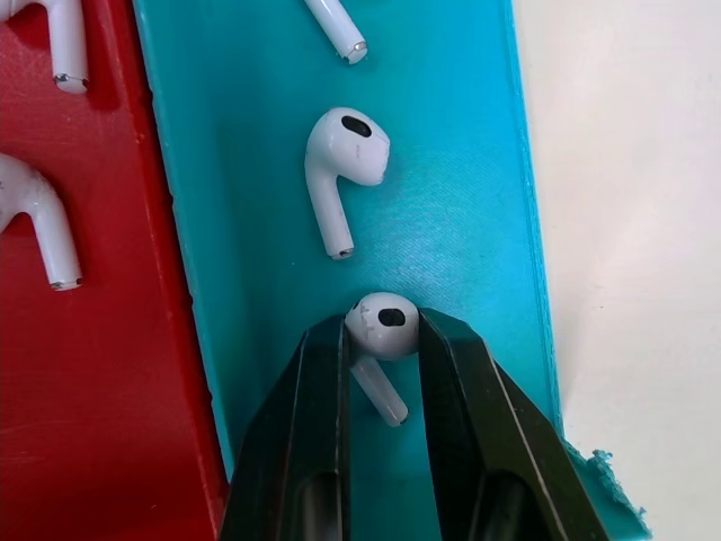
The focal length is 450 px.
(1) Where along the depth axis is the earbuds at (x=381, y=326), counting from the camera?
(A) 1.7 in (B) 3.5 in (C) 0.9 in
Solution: (B) 3.5 in
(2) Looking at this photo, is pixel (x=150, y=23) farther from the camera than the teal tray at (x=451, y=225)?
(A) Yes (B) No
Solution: (B) No
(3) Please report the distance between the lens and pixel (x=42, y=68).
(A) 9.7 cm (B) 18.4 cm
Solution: (A) 9.7 cm
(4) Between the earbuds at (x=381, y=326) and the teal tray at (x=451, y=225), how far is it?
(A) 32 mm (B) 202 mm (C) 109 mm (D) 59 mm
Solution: (A) 32 mm
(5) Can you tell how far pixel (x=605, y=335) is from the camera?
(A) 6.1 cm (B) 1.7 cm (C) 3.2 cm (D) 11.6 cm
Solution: (D) 11.6 cm
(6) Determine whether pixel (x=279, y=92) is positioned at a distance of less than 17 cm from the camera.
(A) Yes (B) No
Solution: (A) Yes
